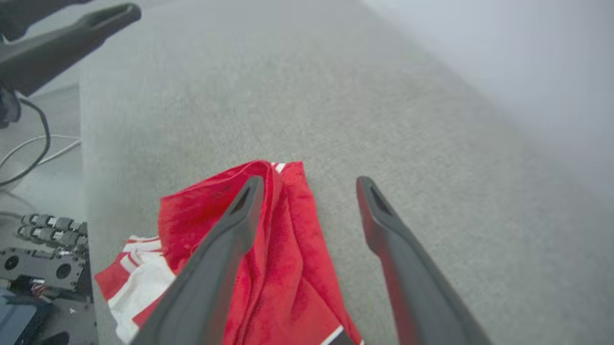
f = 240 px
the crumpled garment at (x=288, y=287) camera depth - 18 centimetres
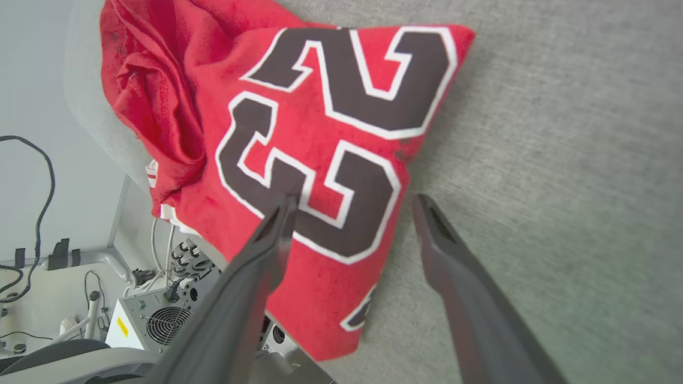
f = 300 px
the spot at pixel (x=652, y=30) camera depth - 8 centimetres
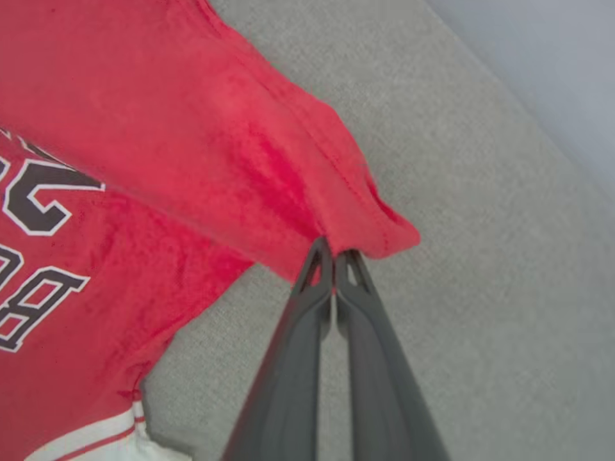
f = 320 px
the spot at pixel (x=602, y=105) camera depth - 31 centimetres
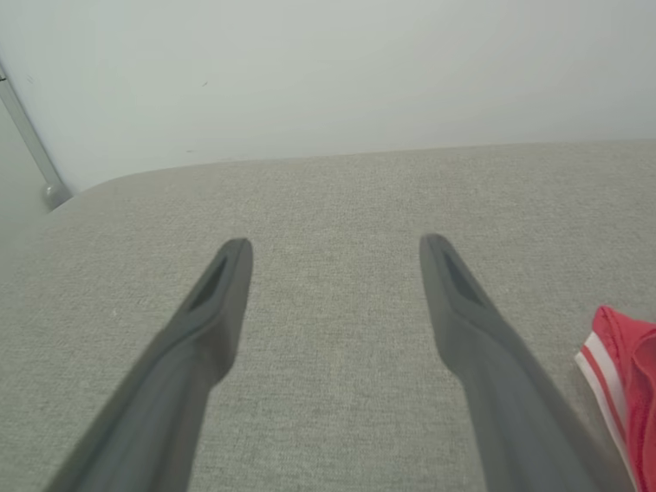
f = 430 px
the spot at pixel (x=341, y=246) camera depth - 32 centimetres
